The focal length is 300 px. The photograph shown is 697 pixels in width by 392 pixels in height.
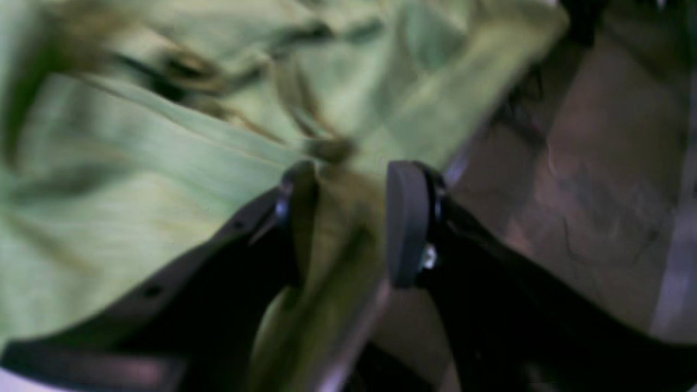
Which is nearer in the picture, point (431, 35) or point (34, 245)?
point (34, 245)

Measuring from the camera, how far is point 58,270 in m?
0.114

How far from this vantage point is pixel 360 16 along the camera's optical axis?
168mm

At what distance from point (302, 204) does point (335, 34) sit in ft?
0.373

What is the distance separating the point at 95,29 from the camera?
0.139 m

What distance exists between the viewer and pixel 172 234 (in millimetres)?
125

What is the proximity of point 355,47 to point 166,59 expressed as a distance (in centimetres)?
9.3

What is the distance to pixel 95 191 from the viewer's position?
0.403 feet

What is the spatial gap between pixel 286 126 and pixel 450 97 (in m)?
0.094

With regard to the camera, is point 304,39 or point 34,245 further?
point 304,39

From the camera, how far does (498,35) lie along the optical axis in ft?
0.626

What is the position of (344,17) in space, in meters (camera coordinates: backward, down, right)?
(-0.166, -0.102, -0.006)

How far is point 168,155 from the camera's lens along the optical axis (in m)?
0.124

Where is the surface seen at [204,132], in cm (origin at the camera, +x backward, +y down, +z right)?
(-12.1, -2.7, -6.1)

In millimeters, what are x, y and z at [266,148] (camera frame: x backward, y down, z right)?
(-122, -21, -36)

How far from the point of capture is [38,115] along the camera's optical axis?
0.116 metres

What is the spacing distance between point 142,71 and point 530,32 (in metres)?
0.229

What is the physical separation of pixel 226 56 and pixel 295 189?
0.329 ft

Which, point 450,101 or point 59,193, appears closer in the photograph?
point 59,193

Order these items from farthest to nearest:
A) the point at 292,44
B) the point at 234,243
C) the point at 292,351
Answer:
the point at 292,44 → the point at 292,351 → the point at 234,243

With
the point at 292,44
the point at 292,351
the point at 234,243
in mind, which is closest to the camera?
the point at 234,243

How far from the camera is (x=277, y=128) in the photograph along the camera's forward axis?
0.146 meters

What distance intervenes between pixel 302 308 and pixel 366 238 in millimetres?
40
